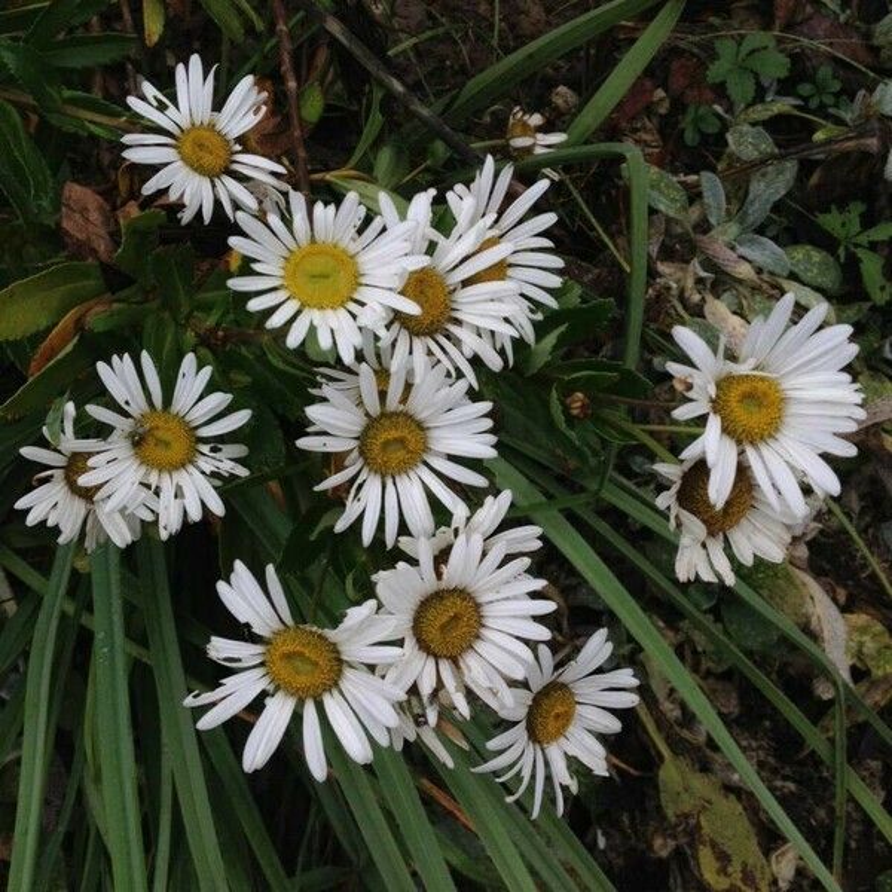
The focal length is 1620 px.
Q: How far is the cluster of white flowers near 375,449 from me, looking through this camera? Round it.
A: Roughly 43 cm
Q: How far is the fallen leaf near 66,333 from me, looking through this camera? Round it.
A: Roughly 46 cm
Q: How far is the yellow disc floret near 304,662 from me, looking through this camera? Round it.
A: Roughly 44 cm
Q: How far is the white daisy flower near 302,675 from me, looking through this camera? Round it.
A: Roughly 44 cm
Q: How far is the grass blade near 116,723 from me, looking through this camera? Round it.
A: Roughly 47 cm
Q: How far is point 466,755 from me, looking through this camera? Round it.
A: Roughly 51 cm
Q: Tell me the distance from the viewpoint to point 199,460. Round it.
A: Roughly 45 cm
